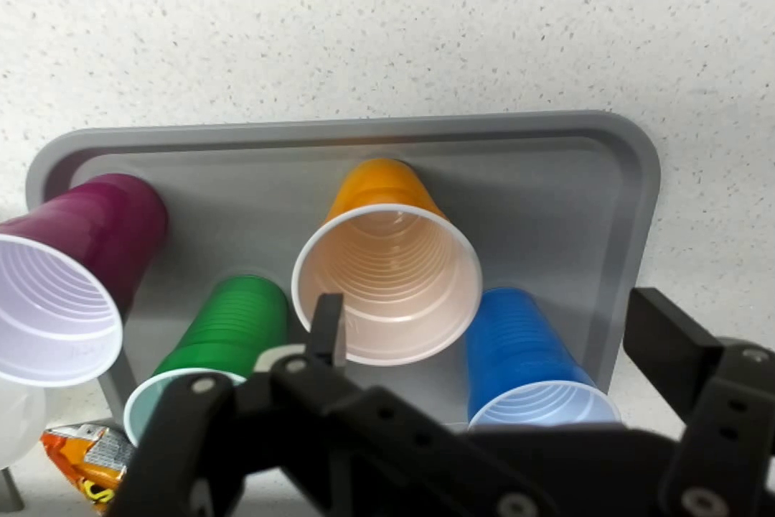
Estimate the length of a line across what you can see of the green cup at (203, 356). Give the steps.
True span: about 13.8 cm
Edge pixels: (125, 429), (279, 288)
Span in pixels = sqrt((279 - 125)^2 + (429 - 288)^2) = 209 px
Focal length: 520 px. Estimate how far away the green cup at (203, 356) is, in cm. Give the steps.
Depth = focal length * true span / span in pixels = 520 * 13.8 / 209 = 34.3 cm
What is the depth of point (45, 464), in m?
0.489
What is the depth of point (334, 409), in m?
0.092
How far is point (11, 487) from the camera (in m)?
0.501
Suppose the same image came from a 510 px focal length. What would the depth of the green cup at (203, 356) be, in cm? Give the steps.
Depth = focal length * true span / span in pixels = 510 * 13.8 / 209 = 33.7 cm
